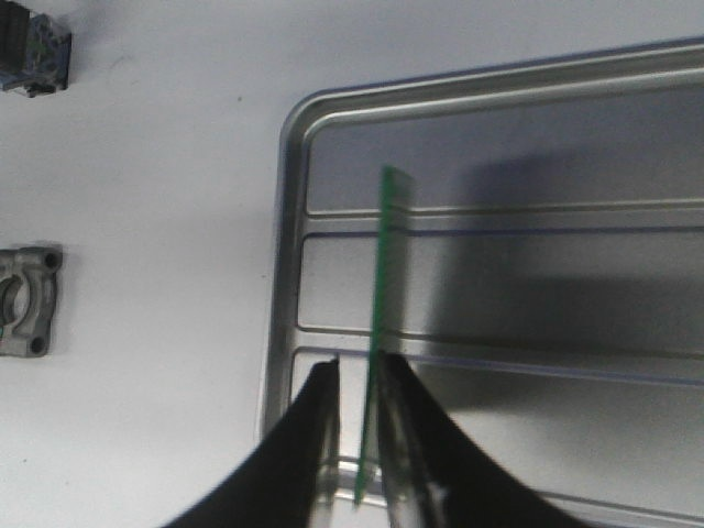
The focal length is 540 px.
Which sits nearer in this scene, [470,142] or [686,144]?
[686,144]

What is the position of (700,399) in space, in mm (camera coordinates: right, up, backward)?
(101, -43, -157)

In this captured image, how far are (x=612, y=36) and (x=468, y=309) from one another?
103 mm

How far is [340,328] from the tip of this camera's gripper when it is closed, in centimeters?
9.0

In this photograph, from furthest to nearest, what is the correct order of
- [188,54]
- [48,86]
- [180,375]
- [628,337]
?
[48,86]
[188,54]
[180,375]
[628,337]

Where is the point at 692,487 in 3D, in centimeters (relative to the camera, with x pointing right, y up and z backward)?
(9.8, -6.7, -15.5)

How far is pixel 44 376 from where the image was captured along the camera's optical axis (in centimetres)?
26.9

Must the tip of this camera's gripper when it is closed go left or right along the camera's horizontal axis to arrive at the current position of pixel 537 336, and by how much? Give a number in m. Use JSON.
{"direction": "right", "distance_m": 0.059}

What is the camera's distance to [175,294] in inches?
9.60

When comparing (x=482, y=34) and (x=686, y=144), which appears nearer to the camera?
(x=686, y=144)

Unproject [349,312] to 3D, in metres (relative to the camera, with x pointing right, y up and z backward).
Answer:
(0.000, -0.023, -0.206)

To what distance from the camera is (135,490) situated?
0.236 m

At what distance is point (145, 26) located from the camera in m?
0.276

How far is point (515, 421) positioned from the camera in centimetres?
17.7

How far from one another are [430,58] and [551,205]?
0.243ft

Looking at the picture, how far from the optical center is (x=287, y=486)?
70 mm

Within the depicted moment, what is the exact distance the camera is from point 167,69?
0.871ft

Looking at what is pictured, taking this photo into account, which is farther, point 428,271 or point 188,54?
point 188,54

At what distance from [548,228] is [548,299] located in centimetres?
2.4

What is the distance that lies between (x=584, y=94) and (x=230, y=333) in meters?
0.162

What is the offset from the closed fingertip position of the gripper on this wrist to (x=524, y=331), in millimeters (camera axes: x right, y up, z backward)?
(55, 5, -63)

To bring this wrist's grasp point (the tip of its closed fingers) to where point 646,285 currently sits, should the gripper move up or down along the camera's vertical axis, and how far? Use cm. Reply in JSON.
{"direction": "up", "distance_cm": 2.2}

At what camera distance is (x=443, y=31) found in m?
0.209

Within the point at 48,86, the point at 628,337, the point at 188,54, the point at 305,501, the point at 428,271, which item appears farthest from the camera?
the point at 48,86

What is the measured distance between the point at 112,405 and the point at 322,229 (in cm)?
13.0

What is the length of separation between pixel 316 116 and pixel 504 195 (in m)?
0.083

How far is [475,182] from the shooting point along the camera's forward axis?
0.193 meters
